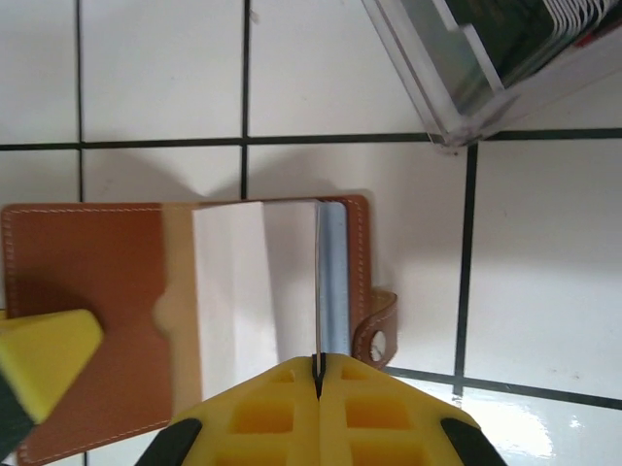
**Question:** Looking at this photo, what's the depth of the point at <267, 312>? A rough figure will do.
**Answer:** About 16 centimeters from the camera.

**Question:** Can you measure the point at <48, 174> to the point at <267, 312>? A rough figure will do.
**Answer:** Somewhere around 16 centimeters.

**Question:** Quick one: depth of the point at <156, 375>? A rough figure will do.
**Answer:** The camera is 18 centimeters from the point at <156, 375>.

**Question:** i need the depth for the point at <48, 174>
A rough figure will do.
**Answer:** It's about 22 centimeters away.

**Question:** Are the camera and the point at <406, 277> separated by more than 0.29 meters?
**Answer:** Nope.

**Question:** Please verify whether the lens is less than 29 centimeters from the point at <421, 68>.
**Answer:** Yep.

